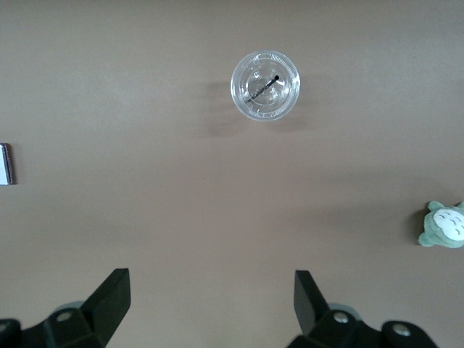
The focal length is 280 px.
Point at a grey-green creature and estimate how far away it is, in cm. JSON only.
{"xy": [444, 225], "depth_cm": 51.2}
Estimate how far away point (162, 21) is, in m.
0.516
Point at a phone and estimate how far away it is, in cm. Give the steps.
Pixel: (6, 164)
Opposite edges: (6, 143), (6, 185)
Span in pixels = 185 - 143 = 42 px
Real span: about 8.5 cm
Distance = focal length * real span / span in pixels = 280 * 8.5 / 42 = 56.7 cm
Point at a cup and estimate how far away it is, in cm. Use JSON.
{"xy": [265, 85], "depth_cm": 40.1}
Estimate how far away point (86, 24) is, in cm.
52.1
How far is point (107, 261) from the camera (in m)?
0.617
